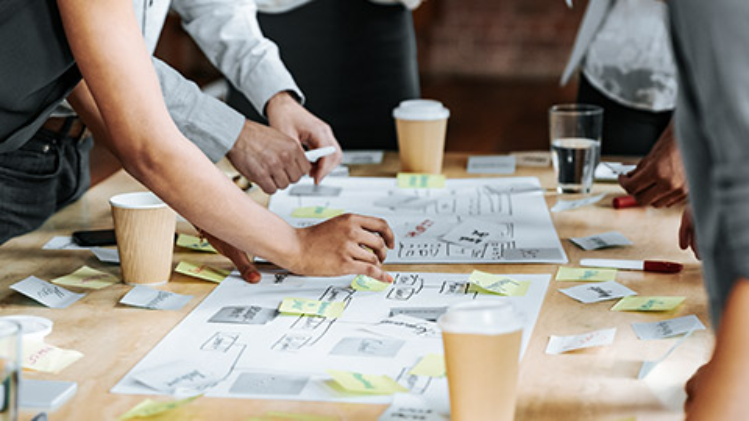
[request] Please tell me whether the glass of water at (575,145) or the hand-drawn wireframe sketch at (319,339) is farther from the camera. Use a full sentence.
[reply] In terms of distance to the camera, between the glass of water at (575,145) and the hand-drawn wireframe sketch at (319,339) the larger belongs to the glass of water.
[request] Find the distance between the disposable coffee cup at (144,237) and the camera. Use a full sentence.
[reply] The camera sees the disposable coffee cup at (144,237) at a depth of 1.80 m.
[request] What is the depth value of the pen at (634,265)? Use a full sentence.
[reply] The pen at (634,265) sits 1.84 m from the camera.
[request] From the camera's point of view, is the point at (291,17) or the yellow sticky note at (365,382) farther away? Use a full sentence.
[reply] Comparing how far the yellow sticky note at (365,382) and the point at (291,17) are from the camera, the farther is the point at (291,17).
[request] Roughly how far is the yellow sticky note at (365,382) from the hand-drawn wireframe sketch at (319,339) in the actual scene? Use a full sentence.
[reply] The 3D distance between the yellow sticky note at (365,382) and the hand-drawn wireframe sketch at (319,339) comes to 0.13 m.
